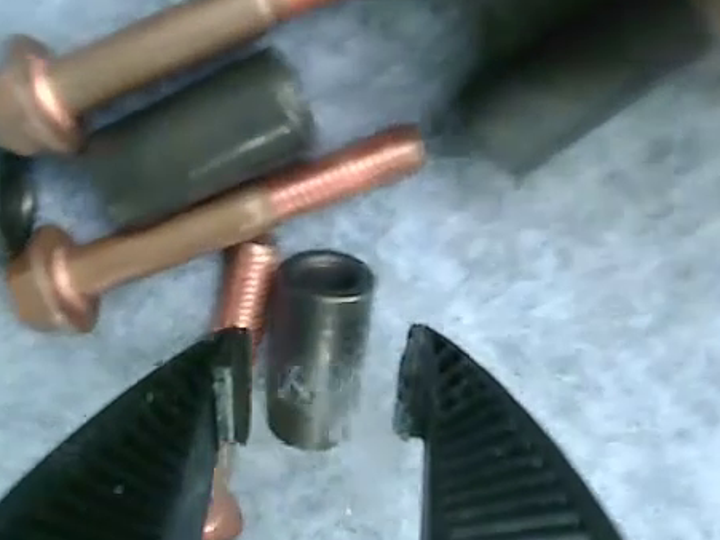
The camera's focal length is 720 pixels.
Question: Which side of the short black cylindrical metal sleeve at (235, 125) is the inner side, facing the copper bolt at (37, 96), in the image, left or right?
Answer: left

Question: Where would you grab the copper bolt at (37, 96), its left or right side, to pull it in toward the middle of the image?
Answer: right

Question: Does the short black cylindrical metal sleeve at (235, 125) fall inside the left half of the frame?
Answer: yes

